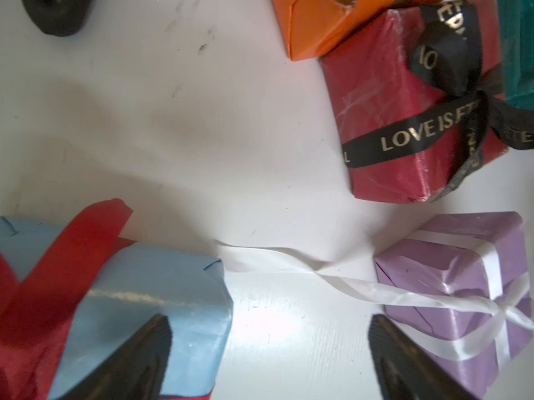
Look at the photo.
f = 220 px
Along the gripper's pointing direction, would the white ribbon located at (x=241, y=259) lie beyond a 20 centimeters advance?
No.

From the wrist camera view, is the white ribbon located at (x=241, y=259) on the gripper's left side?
Yes.

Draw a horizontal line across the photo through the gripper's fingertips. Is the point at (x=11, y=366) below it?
Yes.

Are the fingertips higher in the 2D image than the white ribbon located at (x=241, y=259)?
No.

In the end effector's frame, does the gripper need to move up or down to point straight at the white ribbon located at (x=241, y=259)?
Down.

